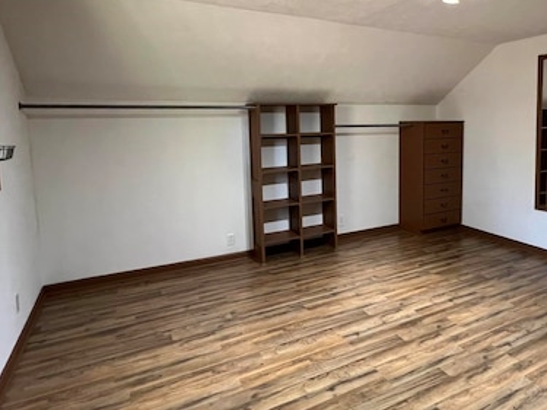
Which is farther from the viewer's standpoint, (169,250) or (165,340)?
(169,250)

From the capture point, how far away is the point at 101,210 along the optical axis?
384cm

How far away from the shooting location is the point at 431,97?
4.73 m

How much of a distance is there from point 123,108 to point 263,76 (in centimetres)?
130

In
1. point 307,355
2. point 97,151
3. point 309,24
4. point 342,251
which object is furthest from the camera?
point 342,251

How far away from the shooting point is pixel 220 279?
153 inches

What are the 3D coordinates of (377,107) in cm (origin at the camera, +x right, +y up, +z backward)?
(132, 124, -463)

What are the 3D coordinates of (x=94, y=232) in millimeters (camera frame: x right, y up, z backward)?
(-1552, -207, -3857)

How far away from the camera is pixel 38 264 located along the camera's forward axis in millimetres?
3675

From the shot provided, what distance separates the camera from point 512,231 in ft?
13.5

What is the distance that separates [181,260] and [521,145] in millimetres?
3791

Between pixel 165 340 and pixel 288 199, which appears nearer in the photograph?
pixel 165 340

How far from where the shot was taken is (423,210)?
4647 millimetres

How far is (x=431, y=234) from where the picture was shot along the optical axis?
188 inches

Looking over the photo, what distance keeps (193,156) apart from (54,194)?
1.17 meters

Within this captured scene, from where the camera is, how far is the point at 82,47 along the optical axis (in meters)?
3.10

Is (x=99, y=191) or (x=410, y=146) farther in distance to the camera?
(x=410, y=146)

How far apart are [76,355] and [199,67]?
2.31 metres

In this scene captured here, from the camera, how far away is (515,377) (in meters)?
2.15

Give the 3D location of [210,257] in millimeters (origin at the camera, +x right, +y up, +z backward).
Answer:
(-596, -505, -4263)

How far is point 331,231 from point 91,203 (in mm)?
2385

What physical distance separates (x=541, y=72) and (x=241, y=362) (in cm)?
381

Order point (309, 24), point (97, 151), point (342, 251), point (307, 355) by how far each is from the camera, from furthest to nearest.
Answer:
point (342, 251) → point (97, 151) → point (309, 24) → point (307, 355)
